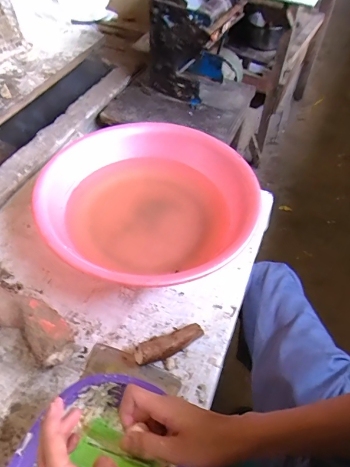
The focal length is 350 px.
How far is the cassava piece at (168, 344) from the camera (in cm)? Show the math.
Endpoints: (133, 357), (203, 333)
Physical size ≈ 12.1 cm
Apparent size = √((203 − 133)² + (357 − 333)²) = 74 px
Distance = focal length × physical size / apparent size = 350 × 12.1 / 74 = 57.2 cm
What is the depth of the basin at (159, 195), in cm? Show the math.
Endpoints: (31, 204), (260, 204)
Physical size ≈ 45.7 cm
Apparent size = 260 − 31 = 229 px
Distance = focal length × physical size / apparent size = 350 × 45.7 / 229 = 69.8 cm
